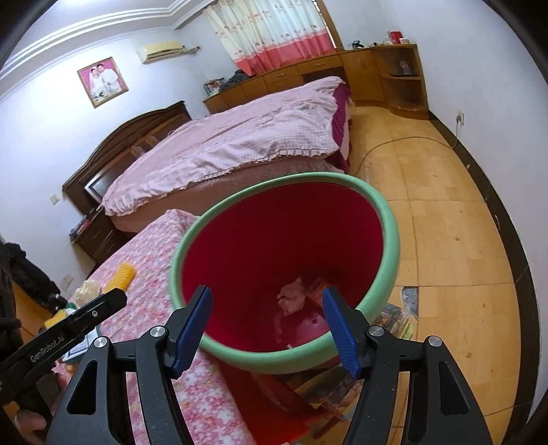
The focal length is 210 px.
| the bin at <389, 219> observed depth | 16.4 centimeters |
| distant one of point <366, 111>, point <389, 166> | Point <366, 111> |
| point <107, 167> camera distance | 169.3 centimeters |
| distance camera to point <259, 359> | 13.4 centimeters |
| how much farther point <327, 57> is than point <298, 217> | 159.5 centimeters |
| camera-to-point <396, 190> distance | 100.5 centimeters |
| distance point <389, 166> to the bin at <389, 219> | 128.2 centimeters |
